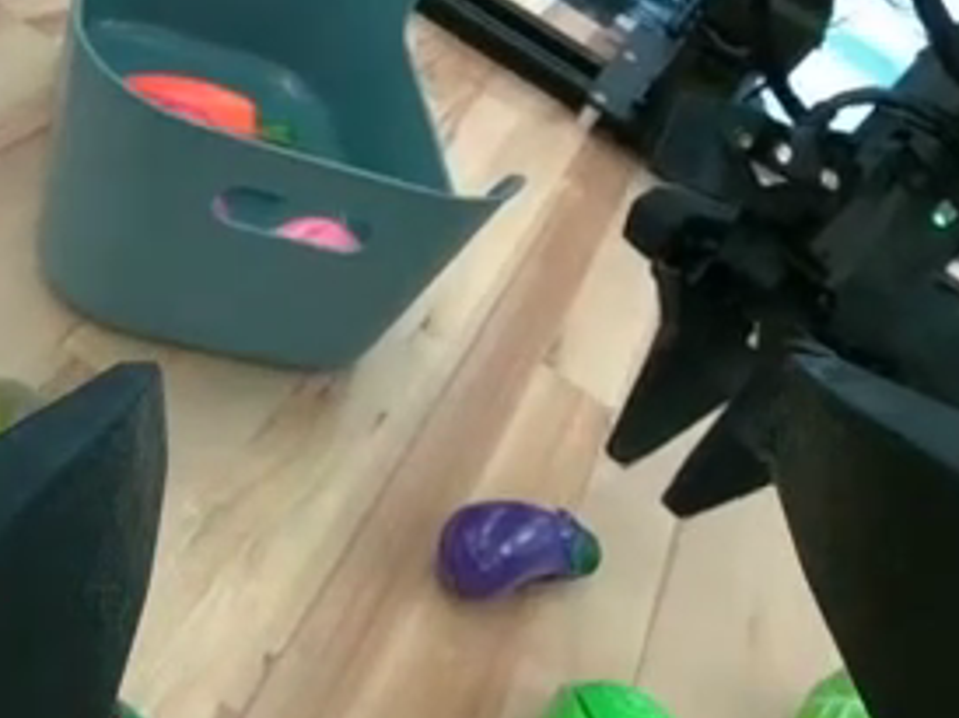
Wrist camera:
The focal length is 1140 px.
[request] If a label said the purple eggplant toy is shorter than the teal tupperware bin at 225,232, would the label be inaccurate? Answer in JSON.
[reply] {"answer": "no"}
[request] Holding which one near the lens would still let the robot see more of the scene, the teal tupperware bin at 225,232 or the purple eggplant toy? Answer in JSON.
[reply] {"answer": "the purple eggplant toy"}
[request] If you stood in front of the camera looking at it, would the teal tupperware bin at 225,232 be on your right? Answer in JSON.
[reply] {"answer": "yes"}
